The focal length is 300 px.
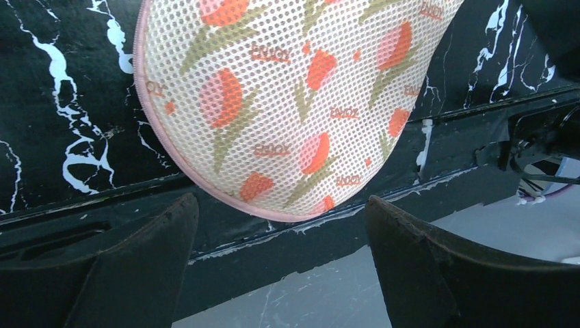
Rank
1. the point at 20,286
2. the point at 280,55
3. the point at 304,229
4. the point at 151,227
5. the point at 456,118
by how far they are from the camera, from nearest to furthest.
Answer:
the point at 20,286, the point at 151,227, the point at 280,55, the point at 304,229, the point at 456,118

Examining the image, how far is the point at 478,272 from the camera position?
0.205ft

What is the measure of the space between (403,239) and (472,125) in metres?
0.27

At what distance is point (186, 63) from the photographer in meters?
0.14

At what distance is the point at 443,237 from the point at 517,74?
1.031 ft

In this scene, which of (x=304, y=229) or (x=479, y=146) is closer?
(x=304, y=229)

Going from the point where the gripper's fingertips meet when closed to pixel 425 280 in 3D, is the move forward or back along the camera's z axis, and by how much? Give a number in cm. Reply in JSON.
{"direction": "back", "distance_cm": 6.4}

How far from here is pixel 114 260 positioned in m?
0.08

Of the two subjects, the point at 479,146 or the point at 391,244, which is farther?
the point at 479,146

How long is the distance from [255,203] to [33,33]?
14.7cm

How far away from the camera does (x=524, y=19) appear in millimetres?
282

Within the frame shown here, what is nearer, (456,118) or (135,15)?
(135,15)

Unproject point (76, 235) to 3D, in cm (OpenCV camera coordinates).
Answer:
(-13.8, 4.5, 19.4)

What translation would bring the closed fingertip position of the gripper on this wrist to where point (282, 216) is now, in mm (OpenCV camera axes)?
(1, 15, 47)

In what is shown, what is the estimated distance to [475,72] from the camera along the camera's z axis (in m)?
0.28

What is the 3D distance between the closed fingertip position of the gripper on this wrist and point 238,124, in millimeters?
48

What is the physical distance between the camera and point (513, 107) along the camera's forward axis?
0.33 meters

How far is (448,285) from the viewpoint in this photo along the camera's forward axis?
74 mm

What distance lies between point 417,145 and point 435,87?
57mm

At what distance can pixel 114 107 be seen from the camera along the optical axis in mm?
174

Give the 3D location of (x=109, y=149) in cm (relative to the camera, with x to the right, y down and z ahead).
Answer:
(-10.8, -1.1, 18.1)

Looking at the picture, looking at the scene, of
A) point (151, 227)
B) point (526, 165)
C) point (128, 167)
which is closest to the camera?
point (151, 227)

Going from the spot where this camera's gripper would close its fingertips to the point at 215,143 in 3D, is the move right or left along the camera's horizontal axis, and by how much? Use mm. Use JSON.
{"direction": "left", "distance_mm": 35}

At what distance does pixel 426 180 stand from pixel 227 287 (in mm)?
227

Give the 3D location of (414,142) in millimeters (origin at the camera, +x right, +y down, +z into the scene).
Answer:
(126, -24, 286)

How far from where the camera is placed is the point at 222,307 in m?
0.27

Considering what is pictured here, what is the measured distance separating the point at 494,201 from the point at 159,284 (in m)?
0.42
